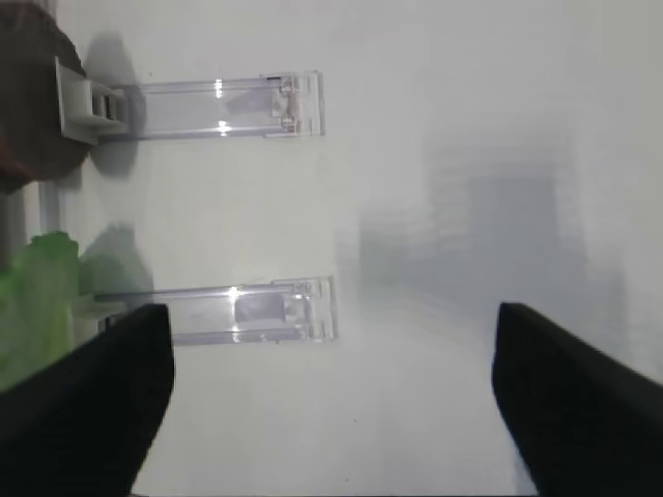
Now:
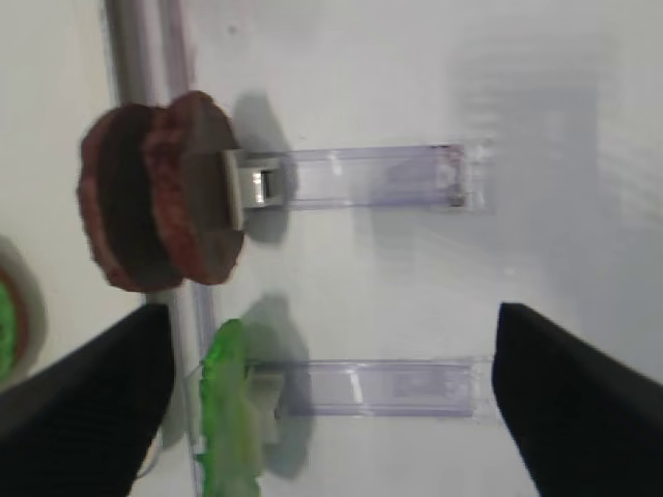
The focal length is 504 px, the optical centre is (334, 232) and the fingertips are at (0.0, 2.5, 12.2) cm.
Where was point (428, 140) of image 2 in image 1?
[266, 73]
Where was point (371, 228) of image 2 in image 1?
[214, 159]
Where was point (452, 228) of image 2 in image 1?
[286, 154]
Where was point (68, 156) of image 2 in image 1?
out of view
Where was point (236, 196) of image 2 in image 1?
[59, 104]
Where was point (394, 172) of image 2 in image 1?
[234, 103]
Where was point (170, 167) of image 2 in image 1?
out of view
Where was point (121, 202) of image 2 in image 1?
out of view
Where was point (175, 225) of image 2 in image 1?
out of view
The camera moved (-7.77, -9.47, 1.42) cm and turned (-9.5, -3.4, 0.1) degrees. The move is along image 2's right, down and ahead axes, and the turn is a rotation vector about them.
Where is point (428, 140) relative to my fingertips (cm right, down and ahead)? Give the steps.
Same point in image 1: (266, 73)
Lens distortion: small
Corrected for the turn = (266, 73) rotated by (9.5, 3.4, -0.1) degrees = (292, -23)
Shift in y = -23 − 140 = -163 px
Pixels from centre = -23 − 232 = -255 px
Depth = (focal length × move down − pixels from centre × move ahead) ÷ shift = (504 × (-9.47) − (-255) × 1.42) ÷ (-163) = (-4772.88 − (-362.1)) ÷ (-163) = -4410.78 ÷ (-163) = 27.1 cm
Right of the camera = (x − centre x) × depth ÷ focal length = (428 − 334) × 27.1 ÷ 504 = 5.1 cm
Down from the camera = (y − centre y) × depth ÷ focal length = (140 − 232) × 27.1 ÷ 504 = -4.9 cm
Offset = (right, down, depth) − fingertips = (5.1, -4.9, 27.1) − (0.0, 2.5, 12.2) = (5.1, -7.4, 14.9) cm
Is that point where the fingertips would close? no
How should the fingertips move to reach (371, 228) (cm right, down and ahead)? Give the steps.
Same point in image 1: (214, 159)
Lens distortion: small
Corrected for the turn = (214, 159) rotated by (9.5, 3.4, -0.1) degrees = (241, 72)
Shift in y = 72 − 228 = -156 px
Pixels from centre = 72 − 232 = -160 px
Depth = (focal length × move down − pixels from centre × move ahead) ÷ shift = (504 × (-9.47) − (-160) × 1.42) ÷ (-156) = (-4772.88 − (-227.2)) ÷ (-156) = -4545.68 ÷ (-156) = 29.1 cm
Right of the camera = (x − centre x) × depth ÷ focal length = (371 − 334) × 29.1 ÷ 504 = 2.1 cm
Down from the camera = (y − centre y) × depth ÷ focal length = (228 − 232) × 29.1 ÷ 504 = -0.2 cm
Offset = (right, down, depth) − fingertips = (2.1, -0.2, 29.1) − (0.0, 2.5, 12.2) = (2.1, -2.7, 16.9) cm
Is that point where the fingertips would close? no
